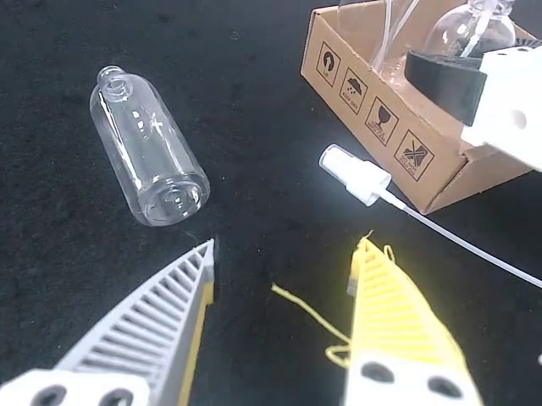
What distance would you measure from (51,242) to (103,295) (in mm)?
44

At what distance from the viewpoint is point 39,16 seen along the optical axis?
0.331 metres

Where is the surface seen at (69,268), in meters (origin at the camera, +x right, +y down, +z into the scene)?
(-0.097, 0.035, 0.196)

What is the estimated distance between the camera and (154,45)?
32.2cm

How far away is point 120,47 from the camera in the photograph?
31.5 centimetres

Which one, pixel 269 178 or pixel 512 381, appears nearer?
pixel 512 381

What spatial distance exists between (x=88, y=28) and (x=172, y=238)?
0.734ft

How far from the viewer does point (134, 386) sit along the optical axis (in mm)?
70

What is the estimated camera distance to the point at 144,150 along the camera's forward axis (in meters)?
0.203

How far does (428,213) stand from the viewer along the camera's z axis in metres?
0.237

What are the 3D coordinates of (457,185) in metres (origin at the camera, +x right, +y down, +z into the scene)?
(0.111, -0.008, 0.217)

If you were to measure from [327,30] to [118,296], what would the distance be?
213 mm

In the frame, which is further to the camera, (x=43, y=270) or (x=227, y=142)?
(x=227, y=142)

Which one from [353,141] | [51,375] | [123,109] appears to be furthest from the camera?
[353,141]

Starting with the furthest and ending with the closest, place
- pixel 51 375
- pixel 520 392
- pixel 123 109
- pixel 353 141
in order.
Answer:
pixel 353 141
pixel 123 109
pixel 520 392
pixel 51 375

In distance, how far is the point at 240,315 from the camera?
0.190m

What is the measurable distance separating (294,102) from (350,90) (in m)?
0.046

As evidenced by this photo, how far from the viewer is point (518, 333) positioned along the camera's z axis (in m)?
0.197

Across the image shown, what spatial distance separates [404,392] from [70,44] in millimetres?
339

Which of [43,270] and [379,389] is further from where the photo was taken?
[43,270]

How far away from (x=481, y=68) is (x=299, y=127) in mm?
138

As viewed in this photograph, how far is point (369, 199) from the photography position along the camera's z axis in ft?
0.752

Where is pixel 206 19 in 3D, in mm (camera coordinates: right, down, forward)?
(-50, -165, 355)
